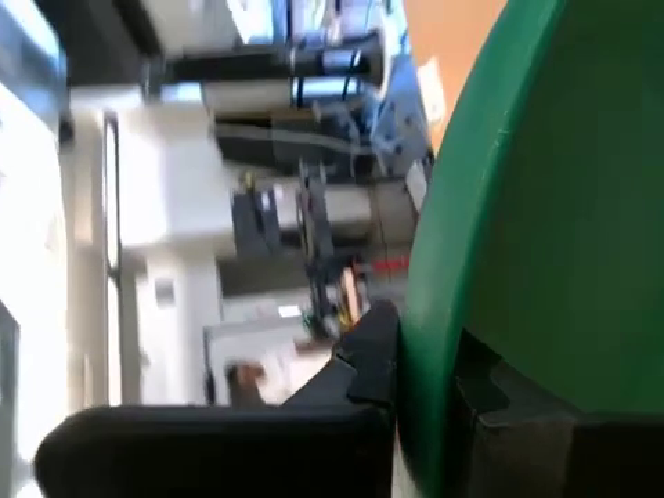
What depth does the camera see the surface at <302, 277> at (metres)? Round it.
=> Around 3.7 m.
What depth does the camera see the surface at <350, 69> at (metres)? Round it.
=> Around 2.0 m.
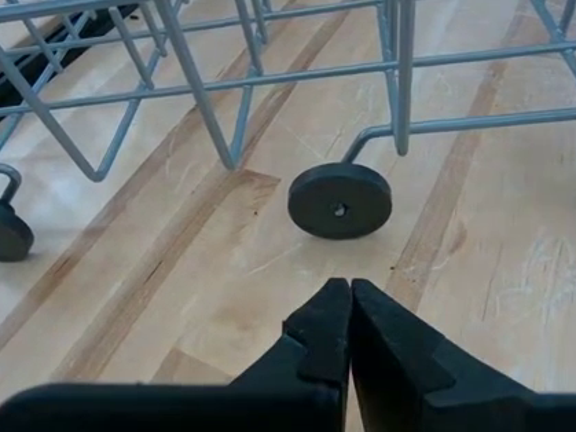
What depth does the camera see the surface at <316, 226> at (metres)? Round it.
=> Around 0.2 m.
What depth does the camera see the surface at <474, 26> at (metres)? Round it.
=> Around 0.3 m.
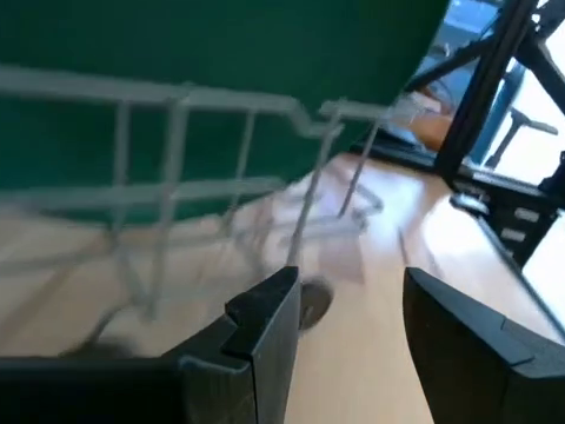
What depth does the camera see the surface at <438, 128> at (metres)? Round it.
=> Around 0.6 m.
What depth does the camera see the surface at <42, 318> at (metres)? Round it.
=> Around 0.2 m.
